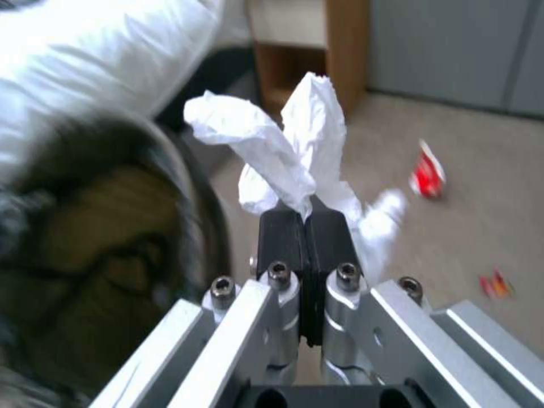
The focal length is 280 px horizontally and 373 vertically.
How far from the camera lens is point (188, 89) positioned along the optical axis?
1023 millimetres

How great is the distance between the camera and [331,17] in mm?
994

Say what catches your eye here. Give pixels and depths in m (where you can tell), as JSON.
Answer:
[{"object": "paper", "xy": [284, 147]}, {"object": "tiny red wrapper", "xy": [495, 285], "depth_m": 0.676}]

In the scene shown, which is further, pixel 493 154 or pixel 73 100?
pixel 493 154

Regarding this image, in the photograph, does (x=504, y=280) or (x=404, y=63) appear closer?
(x=504, y=280)

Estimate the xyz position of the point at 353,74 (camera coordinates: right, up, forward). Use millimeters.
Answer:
(361, 432, 1231)

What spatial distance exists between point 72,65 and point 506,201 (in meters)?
1.278

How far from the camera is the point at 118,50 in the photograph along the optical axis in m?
0.792

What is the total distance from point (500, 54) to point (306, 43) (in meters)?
0.720

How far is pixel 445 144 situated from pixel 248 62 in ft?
2.828

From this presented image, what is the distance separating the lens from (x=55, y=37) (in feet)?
2.329

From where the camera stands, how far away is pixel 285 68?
1441 millimetres

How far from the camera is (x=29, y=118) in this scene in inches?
26.28

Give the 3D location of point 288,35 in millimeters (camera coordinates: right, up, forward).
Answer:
(64, 524, 1146)

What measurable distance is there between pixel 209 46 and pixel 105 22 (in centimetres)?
31.7

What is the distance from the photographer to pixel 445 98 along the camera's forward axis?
1.206 metres

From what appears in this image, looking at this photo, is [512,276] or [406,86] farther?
[406,86]

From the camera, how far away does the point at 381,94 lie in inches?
53.86
